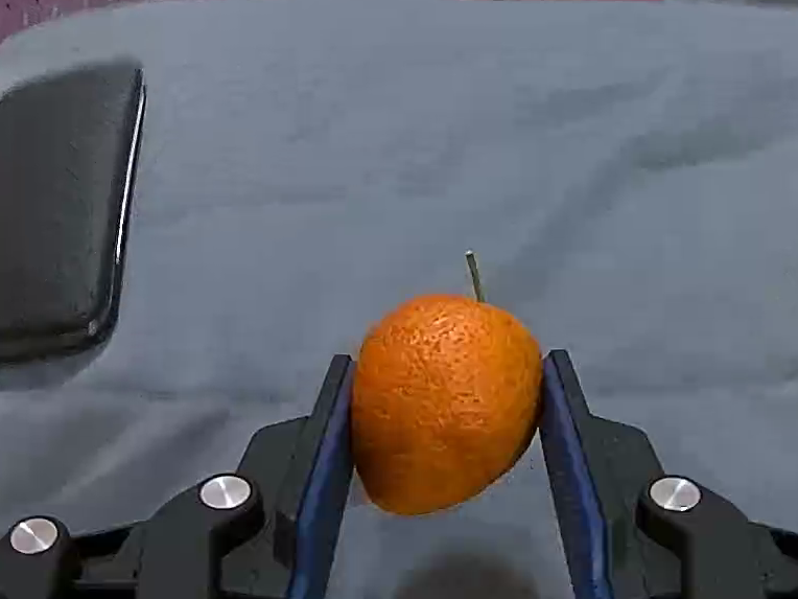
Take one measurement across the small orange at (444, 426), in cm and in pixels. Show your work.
Real size ≈ 3.7 cm
Edges: (439, 509), (452, 296)
Size in pixels = √((452 − 439)² + (509 − 296)²) = 213 px
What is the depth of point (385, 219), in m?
0.222
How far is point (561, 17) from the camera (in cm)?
33.3
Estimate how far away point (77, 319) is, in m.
0.172
